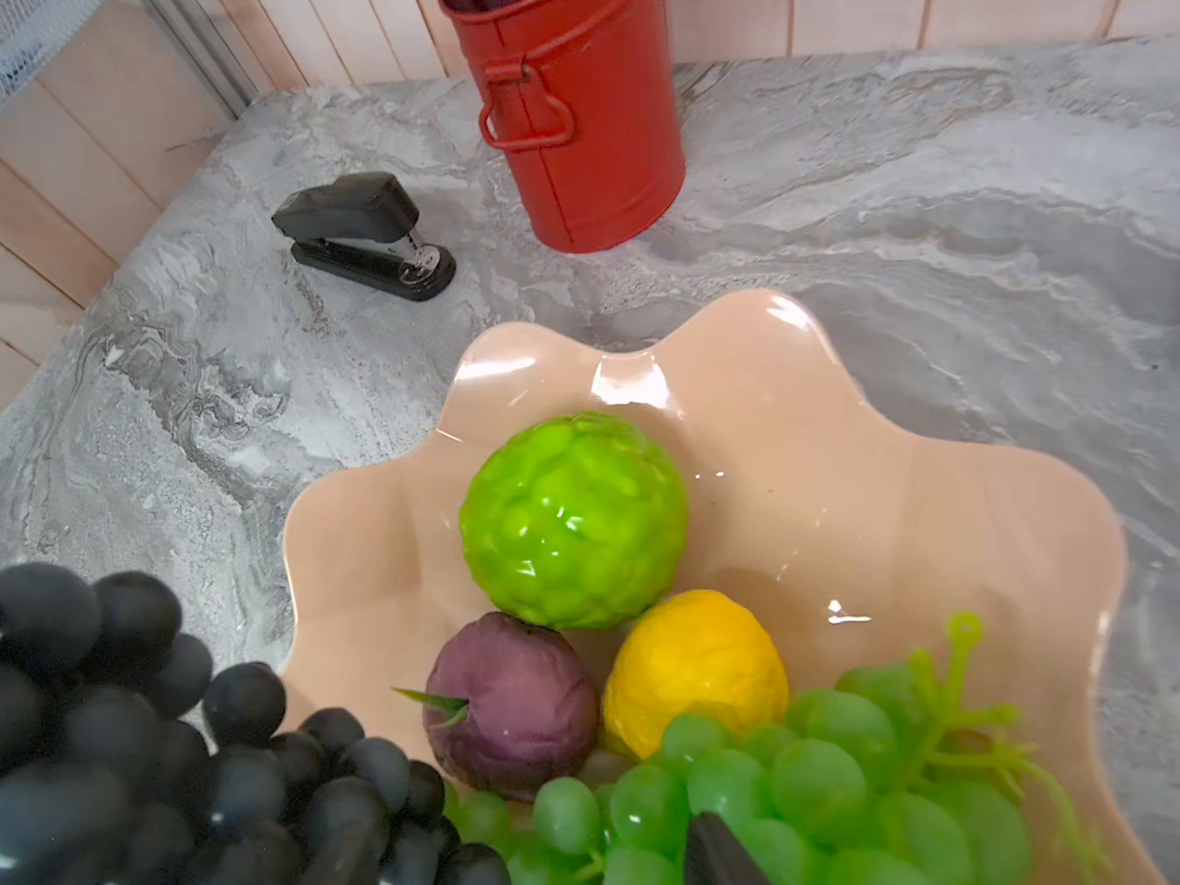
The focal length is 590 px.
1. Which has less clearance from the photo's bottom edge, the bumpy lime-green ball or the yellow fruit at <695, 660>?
the yellow fruit
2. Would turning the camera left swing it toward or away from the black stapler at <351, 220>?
toward
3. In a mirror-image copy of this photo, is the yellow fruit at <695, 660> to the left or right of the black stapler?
left
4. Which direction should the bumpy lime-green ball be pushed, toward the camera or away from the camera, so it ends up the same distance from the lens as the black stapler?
away from the camera
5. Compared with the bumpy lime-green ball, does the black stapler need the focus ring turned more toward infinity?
yes
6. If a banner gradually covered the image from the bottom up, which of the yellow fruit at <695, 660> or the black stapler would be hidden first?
the yellow fruit
